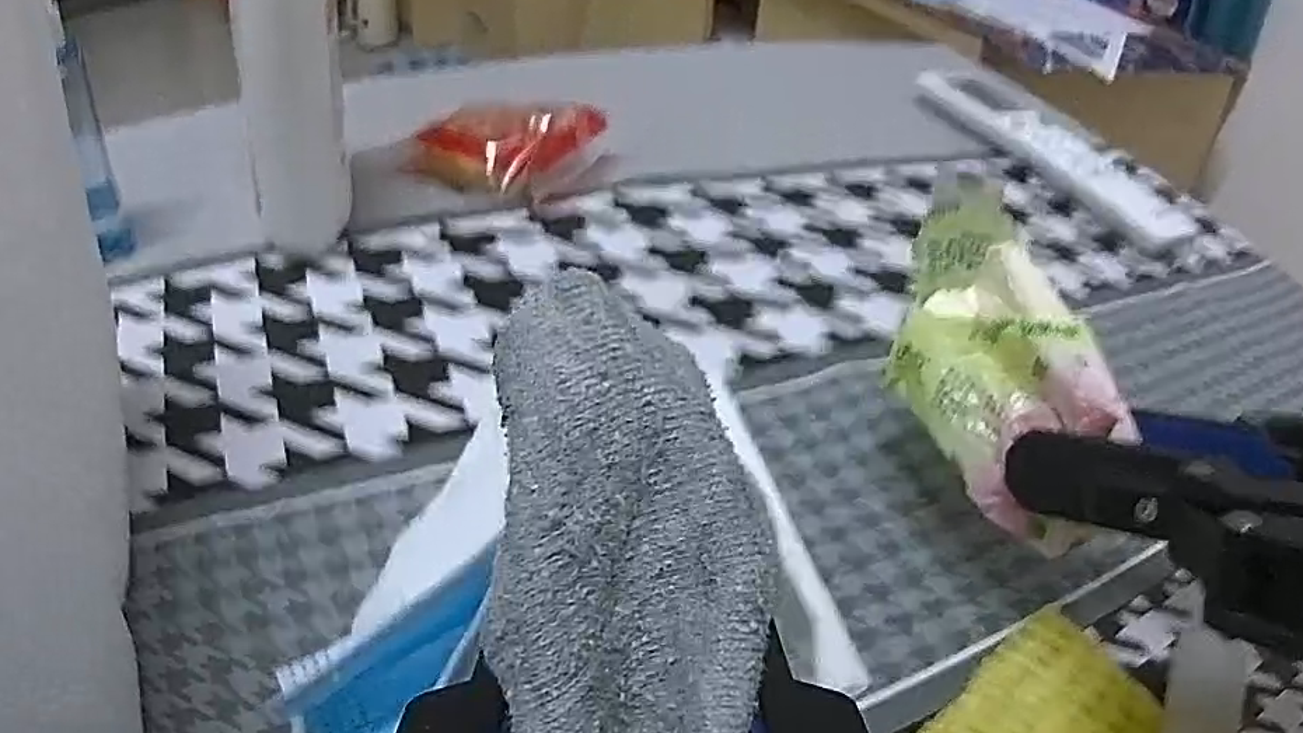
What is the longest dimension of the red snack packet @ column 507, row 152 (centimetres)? 7.4 cm
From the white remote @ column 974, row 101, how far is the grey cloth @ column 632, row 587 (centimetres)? 45.0 cm
